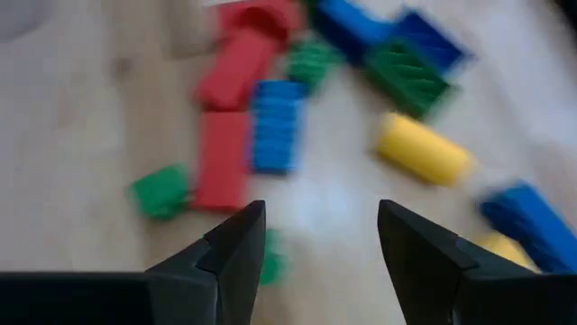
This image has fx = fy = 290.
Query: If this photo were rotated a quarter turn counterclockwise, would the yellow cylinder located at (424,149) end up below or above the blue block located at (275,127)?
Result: above
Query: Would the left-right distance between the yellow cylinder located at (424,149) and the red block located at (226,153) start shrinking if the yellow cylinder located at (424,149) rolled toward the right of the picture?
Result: no
